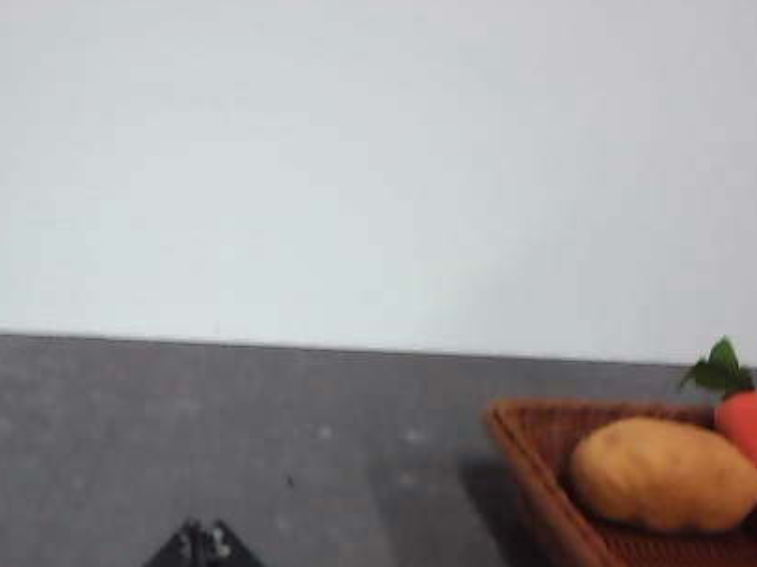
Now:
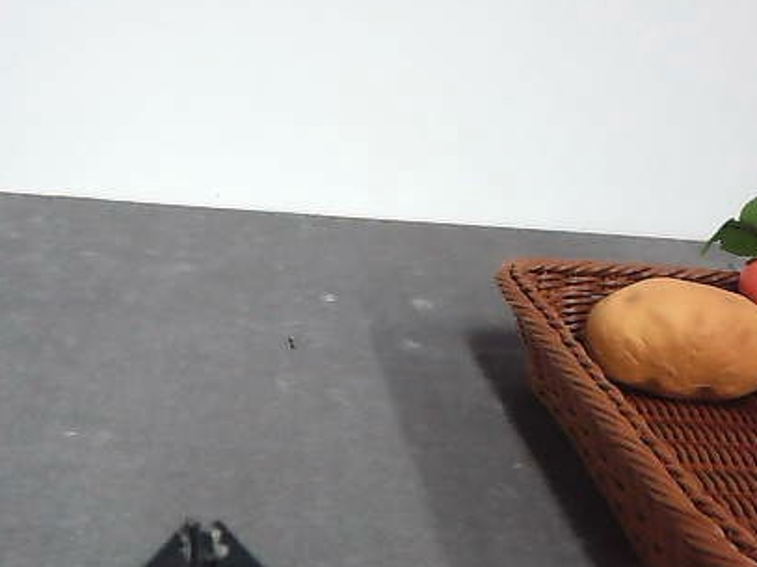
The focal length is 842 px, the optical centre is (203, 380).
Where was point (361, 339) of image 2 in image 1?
[358, 475]
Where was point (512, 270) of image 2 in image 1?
[496, 412]
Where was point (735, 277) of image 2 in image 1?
[711, 413]
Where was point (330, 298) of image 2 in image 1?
[327, 433]
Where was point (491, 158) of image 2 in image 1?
[476, 293]
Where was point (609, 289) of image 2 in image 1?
[590, 427]
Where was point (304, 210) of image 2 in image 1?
[300, 344]
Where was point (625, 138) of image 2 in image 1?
[602, 272]
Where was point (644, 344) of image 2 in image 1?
[625, 483]
